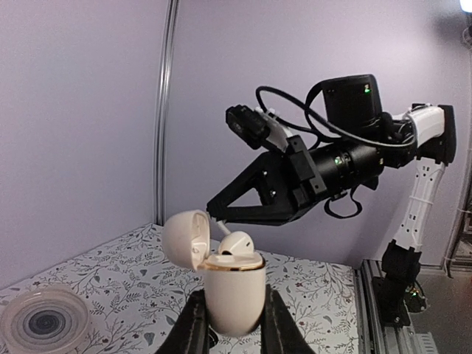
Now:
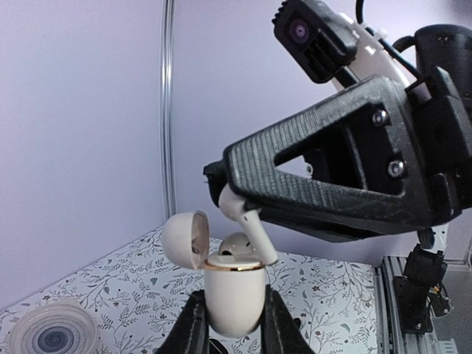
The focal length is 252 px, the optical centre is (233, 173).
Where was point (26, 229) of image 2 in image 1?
[22, 213]
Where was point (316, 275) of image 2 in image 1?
[299, 273]
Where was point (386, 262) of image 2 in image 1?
[365, 264]
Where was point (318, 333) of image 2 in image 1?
[302, 323]
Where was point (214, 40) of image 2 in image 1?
[213, 48]
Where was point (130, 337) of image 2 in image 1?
[121, 322]
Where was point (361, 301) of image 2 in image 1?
[342, 297]
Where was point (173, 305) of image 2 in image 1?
[163, 295]
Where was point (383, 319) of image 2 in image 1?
[362, 314]
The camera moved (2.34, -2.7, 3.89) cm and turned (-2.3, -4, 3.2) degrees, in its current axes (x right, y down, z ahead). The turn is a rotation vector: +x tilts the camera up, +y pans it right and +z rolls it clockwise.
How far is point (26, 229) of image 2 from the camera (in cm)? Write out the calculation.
Same point in image 1: (22, 213)
Lens distortion: too large to triangulate
Depth ≈ 42.3 cm
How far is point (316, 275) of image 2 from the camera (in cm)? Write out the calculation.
Same point in image 1: (299, 273)
Lens distortion: too large to triangulate
Depth ≈ 57.1 cm
